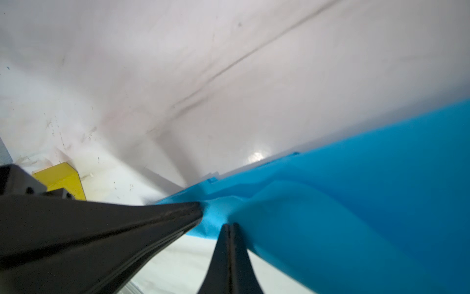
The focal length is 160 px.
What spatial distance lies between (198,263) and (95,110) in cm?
13.9

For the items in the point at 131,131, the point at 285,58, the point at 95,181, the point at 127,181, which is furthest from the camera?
the point at 95,181

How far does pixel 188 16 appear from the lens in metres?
0.065

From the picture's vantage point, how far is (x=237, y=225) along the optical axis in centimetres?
8.8

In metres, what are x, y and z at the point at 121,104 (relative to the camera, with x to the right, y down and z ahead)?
(-0.071, -0.021, 0.108)

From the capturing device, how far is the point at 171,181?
11.2 centimetres

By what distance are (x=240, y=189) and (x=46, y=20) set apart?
175 millimetres

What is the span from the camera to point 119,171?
0.142 metres

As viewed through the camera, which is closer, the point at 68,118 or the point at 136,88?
the point at 136,88

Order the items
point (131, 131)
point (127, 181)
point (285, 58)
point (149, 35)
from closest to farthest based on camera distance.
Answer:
point (285, 58) → point (149, 35) → point (131, 131) → point (127, 181)

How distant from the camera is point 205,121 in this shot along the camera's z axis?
8.0 centimetres

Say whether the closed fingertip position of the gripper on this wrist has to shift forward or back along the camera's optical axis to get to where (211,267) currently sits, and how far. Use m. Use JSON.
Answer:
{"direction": "back", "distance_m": 0.030}

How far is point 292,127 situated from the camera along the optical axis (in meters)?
0.062

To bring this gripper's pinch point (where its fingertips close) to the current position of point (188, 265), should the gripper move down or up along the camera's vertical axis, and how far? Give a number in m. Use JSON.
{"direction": "down", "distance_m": 0.051}

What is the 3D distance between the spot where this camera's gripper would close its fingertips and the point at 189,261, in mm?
71

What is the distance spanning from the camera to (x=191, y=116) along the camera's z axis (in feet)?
0.272

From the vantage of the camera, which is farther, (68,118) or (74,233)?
(68,118)

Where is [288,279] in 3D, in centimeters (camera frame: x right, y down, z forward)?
(3.2, 7.2, 8.9)

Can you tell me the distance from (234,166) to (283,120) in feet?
0.107

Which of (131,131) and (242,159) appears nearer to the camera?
(242,159)

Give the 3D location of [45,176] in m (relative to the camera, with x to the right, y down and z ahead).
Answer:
(-0.205, 0.039, 0.182)

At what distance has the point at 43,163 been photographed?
264mm

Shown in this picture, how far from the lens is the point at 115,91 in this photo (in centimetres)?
10.5

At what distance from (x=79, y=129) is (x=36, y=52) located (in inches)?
2.71

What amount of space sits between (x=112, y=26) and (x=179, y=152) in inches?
2.82

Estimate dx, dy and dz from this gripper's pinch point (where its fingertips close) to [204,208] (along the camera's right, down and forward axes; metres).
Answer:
(-0.014, -0.010, 0.007)

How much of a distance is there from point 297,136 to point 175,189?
0.288 feet
